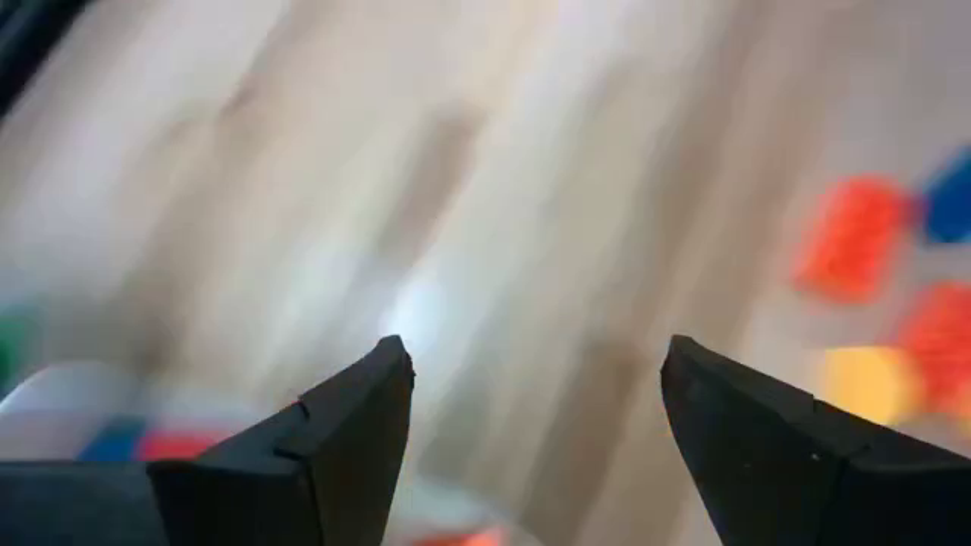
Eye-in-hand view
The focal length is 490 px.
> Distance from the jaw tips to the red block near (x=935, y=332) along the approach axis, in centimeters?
12.8 centimeters
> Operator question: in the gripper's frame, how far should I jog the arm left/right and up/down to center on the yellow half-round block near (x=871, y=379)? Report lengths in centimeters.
right: 17.5 centimeters, down: 7.2 centimeters
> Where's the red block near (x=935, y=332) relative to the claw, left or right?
right
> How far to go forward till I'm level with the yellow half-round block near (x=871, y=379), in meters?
0.109 meters
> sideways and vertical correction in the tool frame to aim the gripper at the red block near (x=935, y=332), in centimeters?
right: 21.7 centimeters, down: 5.6 centimeters
